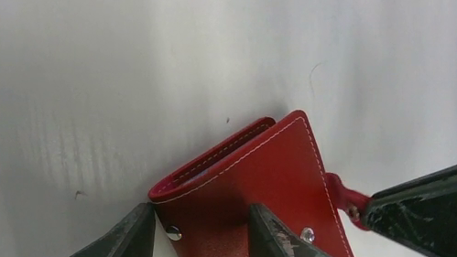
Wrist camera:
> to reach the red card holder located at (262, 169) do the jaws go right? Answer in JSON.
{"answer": true}
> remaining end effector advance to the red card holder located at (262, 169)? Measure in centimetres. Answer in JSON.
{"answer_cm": 1.8}
